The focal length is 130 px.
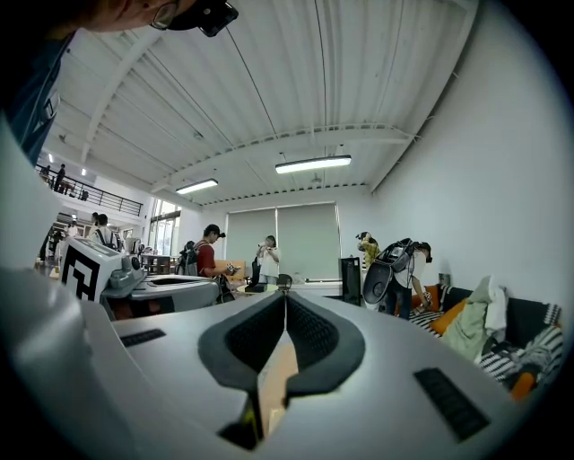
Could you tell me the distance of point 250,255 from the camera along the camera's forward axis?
381.4 centimetres

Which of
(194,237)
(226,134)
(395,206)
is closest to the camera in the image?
(226,134)

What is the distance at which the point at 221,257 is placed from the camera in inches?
154.14

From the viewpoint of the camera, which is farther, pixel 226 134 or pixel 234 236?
pixel 234 236

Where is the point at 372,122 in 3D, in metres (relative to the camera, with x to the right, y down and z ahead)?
(1.140, -1.455, 1.385)

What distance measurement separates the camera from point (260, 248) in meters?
2.883

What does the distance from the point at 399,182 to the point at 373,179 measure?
0.842 meters

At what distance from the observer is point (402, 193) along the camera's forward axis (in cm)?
201.5

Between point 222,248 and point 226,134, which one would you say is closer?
point 226,134

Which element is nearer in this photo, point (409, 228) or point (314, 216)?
point (409, 228)

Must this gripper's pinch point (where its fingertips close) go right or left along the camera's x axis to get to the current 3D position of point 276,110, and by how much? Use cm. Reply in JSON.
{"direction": "left", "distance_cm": 13.7}

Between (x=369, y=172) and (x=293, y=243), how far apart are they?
254.6 centimetres

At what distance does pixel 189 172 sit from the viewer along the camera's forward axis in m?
2.158

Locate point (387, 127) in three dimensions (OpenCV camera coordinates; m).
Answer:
(1.394, -1.455, 1.398)

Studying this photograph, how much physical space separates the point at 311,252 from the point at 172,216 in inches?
241.49

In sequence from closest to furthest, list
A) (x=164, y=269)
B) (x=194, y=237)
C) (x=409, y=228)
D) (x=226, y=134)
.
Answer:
(x=226, y=134), (x=409, y=228), (x=164, y=269), (x=194, y=237)

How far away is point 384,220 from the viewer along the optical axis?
2.850 m

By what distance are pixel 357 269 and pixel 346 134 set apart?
2.375 metres

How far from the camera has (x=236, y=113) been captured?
129.1 cm

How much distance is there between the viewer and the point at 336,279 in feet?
10.636

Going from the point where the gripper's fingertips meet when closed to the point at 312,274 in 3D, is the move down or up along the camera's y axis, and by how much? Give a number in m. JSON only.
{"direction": "down", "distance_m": 1.110}

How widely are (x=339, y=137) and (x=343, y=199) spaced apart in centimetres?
201.0

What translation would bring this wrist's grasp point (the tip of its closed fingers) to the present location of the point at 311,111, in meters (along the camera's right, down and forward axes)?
(0.273, -1.422, 1.169)

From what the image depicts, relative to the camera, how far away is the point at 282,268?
11.784 feet

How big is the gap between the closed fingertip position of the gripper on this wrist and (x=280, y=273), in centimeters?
366.2

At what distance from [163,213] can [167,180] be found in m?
4.269

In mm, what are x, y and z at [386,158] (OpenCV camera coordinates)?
(1826, -1334, 2055)
